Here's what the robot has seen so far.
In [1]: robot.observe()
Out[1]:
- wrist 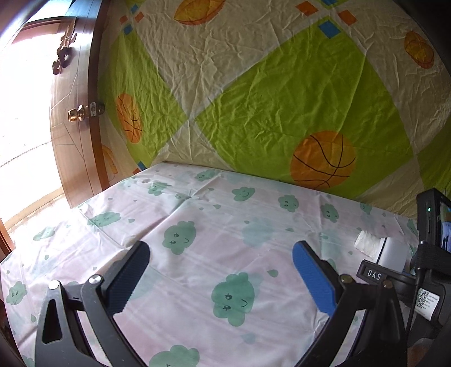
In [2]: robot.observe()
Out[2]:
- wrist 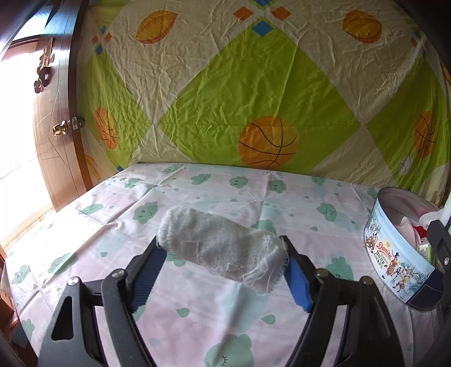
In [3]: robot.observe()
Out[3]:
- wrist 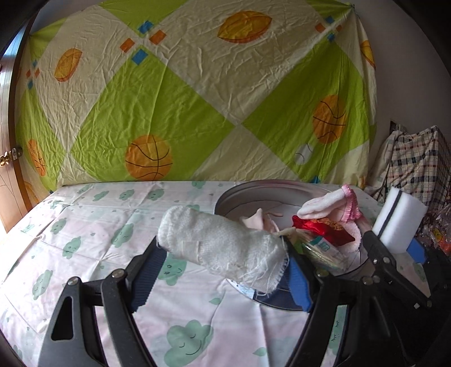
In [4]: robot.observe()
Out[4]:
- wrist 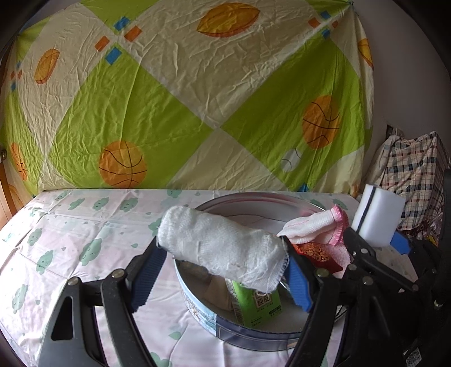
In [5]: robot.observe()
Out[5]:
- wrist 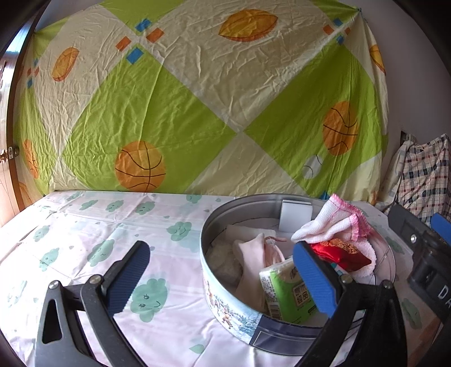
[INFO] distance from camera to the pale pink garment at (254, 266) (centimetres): 16.9
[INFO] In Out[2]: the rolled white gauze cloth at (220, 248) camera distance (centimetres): 9.1
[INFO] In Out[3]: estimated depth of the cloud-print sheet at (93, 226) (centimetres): 30.0
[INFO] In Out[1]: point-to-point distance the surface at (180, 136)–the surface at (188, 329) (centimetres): 41.4
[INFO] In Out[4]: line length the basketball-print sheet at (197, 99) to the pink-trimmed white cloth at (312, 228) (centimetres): 34.1
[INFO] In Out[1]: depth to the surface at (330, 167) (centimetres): 31.3
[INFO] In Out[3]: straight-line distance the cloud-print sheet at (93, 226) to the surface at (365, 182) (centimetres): 84.7
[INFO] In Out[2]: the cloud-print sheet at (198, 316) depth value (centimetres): 13.9
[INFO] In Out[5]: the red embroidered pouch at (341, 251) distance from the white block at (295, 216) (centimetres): 14.0
